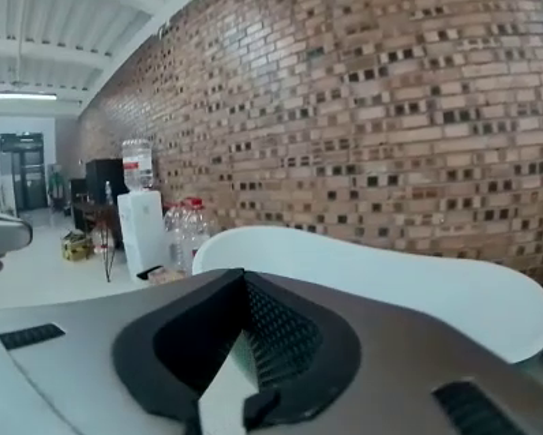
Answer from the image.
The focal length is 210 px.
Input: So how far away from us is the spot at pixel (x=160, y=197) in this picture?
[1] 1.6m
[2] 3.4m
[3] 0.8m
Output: [1] 1.6m
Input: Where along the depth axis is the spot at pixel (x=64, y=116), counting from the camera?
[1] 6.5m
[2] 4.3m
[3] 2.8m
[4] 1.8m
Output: [3] 2.8m
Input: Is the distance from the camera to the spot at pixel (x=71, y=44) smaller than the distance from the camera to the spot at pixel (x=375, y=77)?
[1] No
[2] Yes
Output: [1] No
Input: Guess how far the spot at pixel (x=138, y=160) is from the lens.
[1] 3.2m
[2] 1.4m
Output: [2] 1.4m
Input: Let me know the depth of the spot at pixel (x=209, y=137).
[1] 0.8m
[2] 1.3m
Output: [2] 1.3m
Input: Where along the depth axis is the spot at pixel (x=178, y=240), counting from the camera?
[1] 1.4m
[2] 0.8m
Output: [1] 1.4m
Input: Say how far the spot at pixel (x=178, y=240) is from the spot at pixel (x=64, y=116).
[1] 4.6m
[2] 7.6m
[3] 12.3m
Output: [1] 4.6m
